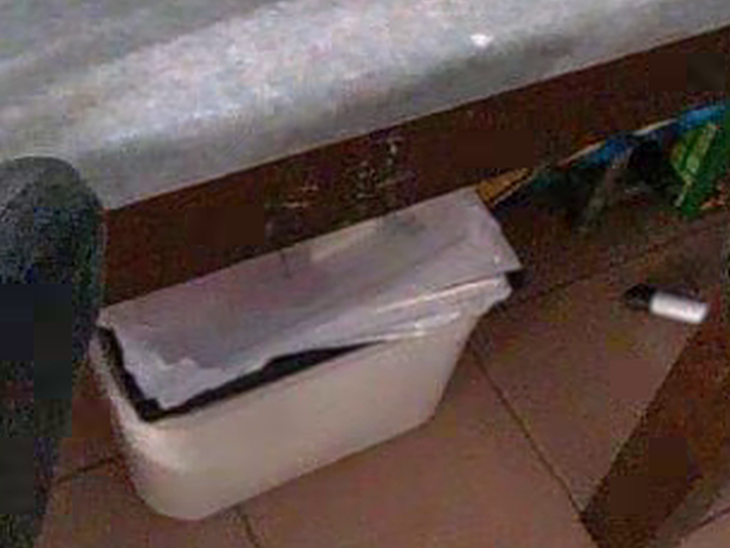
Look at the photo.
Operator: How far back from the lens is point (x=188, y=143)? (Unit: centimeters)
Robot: 16.6 centimetres.
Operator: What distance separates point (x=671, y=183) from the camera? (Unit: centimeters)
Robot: 106.6 centimetres.
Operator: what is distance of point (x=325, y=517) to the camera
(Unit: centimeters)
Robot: 89.4 centimetres.
